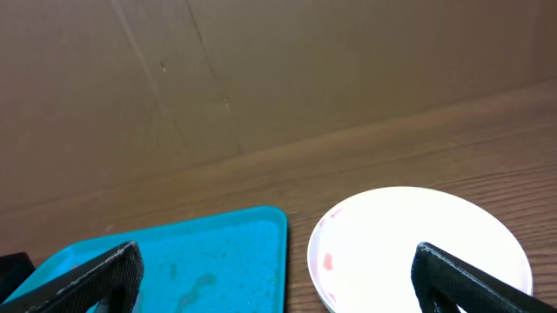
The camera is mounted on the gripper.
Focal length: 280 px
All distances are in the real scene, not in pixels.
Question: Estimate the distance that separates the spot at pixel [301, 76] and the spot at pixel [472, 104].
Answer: 13.3 inches.

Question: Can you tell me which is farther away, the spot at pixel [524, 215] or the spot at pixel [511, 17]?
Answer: The spot at pixel [511, 17].

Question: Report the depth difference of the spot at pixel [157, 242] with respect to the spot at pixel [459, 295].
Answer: 14.4 inches.

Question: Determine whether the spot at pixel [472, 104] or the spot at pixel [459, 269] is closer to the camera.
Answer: The spot at pixel [459, 269].

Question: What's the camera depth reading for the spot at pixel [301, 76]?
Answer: 22.6 inches.

